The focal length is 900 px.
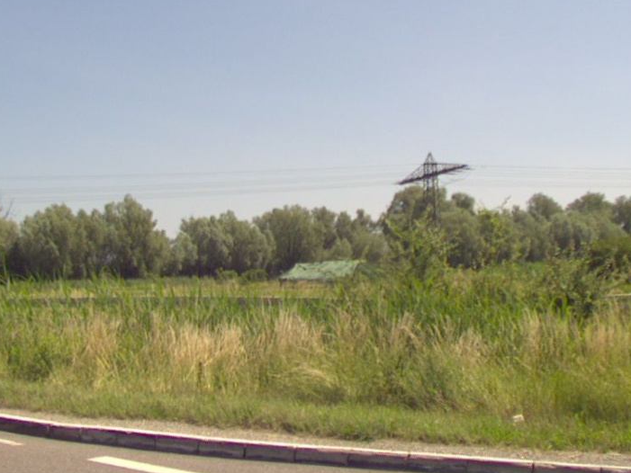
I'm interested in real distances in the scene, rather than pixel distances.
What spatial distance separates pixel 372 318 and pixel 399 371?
3.01 meters

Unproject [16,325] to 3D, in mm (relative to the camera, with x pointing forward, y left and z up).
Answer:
(15850, 5450, -1579)

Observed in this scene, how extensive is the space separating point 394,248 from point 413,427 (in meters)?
11.9

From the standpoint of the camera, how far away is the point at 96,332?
13.3 meters

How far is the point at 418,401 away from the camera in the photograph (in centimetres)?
977

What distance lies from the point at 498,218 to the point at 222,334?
351 inches

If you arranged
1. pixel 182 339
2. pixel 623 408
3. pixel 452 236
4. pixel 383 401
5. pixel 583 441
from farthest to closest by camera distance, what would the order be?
pixel 452 236 → pixel 182 339 → pixel 383 401 → pixel 623 408 → pixel 583 441

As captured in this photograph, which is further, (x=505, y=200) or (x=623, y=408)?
(x=505, y=200)

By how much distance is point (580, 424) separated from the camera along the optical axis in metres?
8.67

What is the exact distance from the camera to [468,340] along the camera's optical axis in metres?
11.4

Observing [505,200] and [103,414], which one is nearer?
[103,414]

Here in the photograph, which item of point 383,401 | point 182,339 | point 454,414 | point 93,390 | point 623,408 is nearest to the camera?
point 623,408

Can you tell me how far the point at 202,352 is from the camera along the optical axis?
39.2ft

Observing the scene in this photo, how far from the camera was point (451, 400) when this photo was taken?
31.8ft

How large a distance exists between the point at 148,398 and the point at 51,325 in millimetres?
5756

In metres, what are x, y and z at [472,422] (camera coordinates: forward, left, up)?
(9.01, -1.53, -1.79)

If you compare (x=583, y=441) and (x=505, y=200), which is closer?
(x=583, y=441)

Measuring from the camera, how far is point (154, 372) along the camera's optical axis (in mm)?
12221

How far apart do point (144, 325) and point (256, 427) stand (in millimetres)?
6204

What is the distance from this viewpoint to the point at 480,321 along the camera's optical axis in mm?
12073

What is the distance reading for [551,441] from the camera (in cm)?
806

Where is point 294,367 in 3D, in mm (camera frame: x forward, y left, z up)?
(10706, 261, -1530)

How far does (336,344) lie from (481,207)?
10387 millimetres
